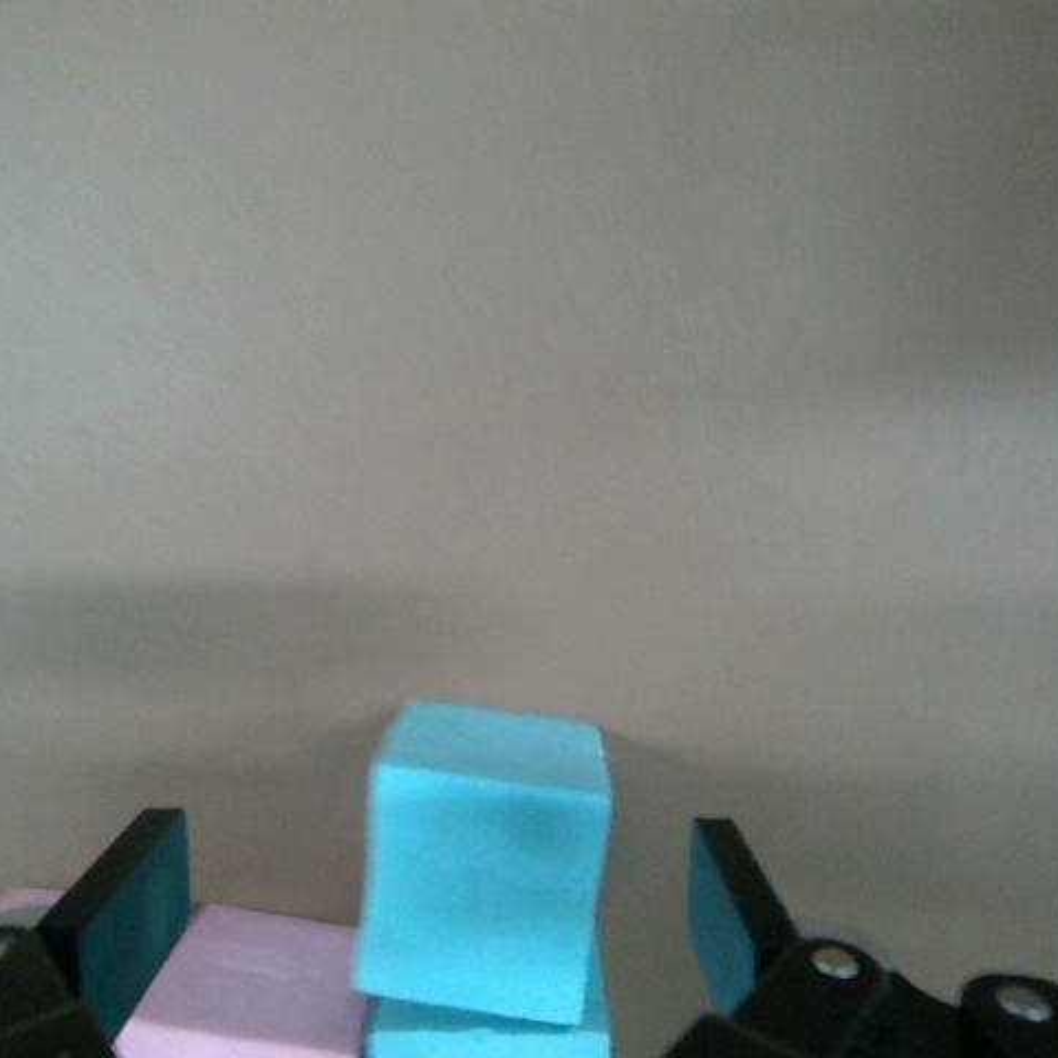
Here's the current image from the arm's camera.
Question: the blue cube, width
I need it in mm. Reply in plain English.
Answer: Edge to edge, the blue cube spans 57 mm.

Question: Find the distance between the blue cube and the camera. I need it in mm. Reply in plain English.
Answer: The blue cube has a depth from the camera of 205 mm.

